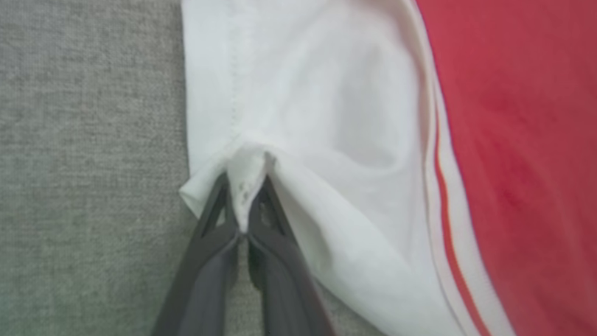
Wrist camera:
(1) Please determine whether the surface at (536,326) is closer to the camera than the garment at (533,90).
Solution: Yes.
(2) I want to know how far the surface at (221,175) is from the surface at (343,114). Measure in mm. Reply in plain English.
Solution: Around 47 millimeters, point to point.
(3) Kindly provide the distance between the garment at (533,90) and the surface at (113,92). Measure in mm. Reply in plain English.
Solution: Straight line: 168 millimeters.
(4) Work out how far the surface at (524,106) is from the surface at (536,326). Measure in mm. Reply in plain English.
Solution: 86 millimeters or so.
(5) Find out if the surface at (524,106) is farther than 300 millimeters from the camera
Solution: No.
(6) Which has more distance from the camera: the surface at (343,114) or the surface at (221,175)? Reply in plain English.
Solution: I'd go with the surface at (343,114).
